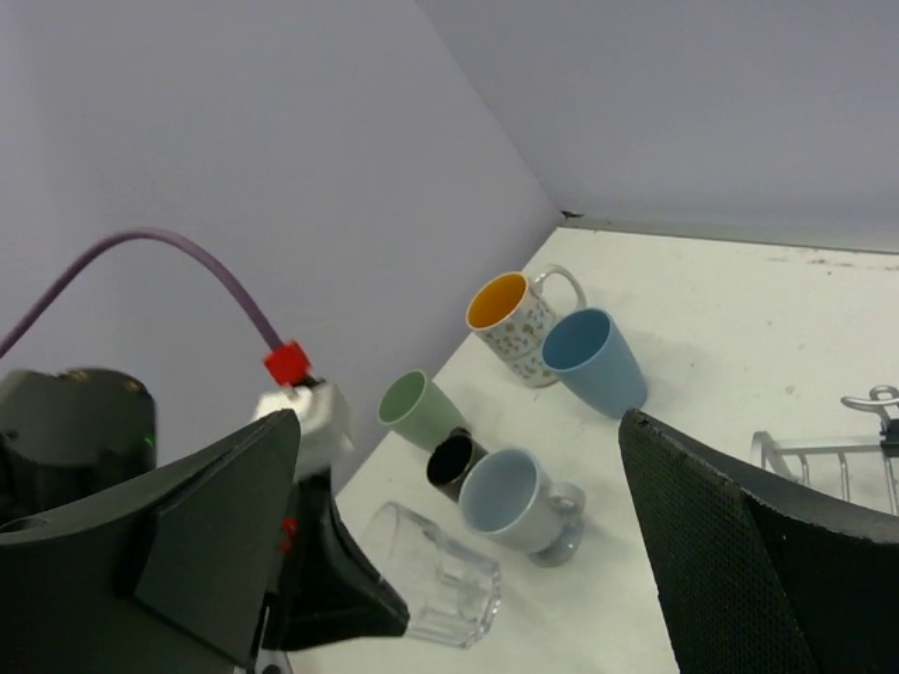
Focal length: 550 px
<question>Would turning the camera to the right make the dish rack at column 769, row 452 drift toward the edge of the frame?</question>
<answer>no</answer>
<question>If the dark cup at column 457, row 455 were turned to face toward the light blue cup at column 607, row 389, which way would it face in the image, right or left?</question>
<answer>right</answer>
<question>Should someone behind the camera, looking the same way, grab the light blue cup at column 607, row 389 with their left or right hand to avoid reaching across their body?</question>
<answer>right</answer>
